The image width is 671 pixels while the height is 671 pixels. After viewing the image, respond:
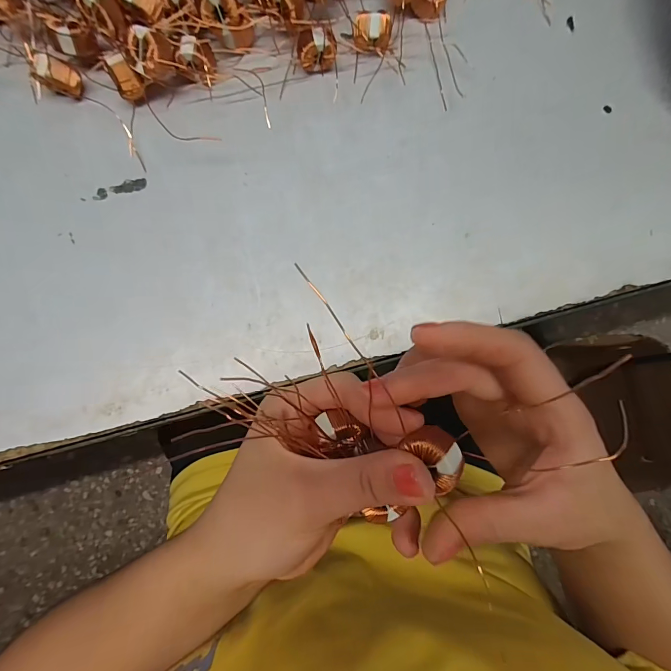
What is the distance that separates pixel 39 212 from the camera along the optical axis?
226 mm

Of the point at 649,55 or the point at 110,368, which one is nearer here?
the point at 110,368

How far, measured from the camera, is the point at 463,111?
252 millimetres

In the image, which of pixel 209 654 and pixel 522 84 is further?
pixel 522 84

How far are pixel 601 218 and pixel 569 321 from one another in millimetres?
893

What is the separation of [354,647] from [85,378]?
0.679 feet

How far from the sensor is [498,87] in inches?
10.02

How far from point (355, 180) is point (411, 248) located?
6.0 cm

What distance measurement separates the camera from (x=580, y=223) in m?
0.248

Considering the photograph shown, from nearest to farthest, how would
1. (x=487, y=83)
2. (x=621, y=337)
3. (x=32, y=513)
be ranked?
(x=487, y=83) < (x=621, y=337) < (x=32, y=513)

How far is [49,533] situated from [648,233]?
1205 millimetres

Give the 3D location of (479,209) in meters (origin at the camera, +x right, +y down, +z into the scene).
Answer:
(0.098, -0.085, 0.244)

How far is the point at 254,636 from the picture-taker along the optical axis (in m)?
0.177

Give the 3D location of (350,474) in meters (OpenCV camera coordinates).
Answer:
(0.006, 0.055, 0.141)

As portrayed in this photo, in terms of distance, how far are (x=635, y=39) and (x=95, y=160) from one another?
38.7cm

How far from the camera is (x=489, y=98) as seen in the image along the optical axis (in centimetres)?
25.4

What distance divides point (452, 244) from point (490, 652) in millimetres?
225

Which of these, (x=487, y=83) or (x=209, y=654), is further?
(x=487, y=83)

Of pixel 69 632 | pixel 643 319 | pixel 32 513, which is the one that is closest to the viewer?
pixel 69 632

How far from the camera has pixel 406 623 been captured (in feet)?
0.624

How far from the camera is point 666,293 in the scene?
1.016 m

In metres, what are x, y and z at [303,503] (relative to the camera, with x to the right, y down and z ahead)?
(-0.013, 0.066, 0.141)

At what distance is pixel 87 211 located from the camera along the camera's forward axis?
0.230 m
